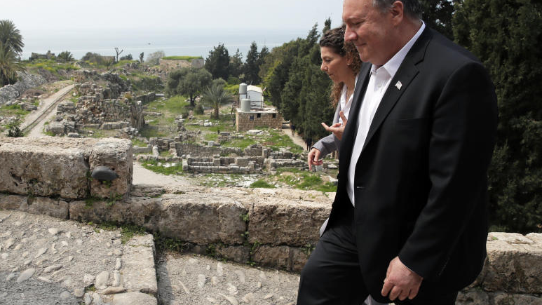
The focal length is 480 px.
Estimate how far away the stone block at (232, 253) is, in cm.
441.4
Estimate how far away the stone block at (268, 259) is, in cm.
439.1
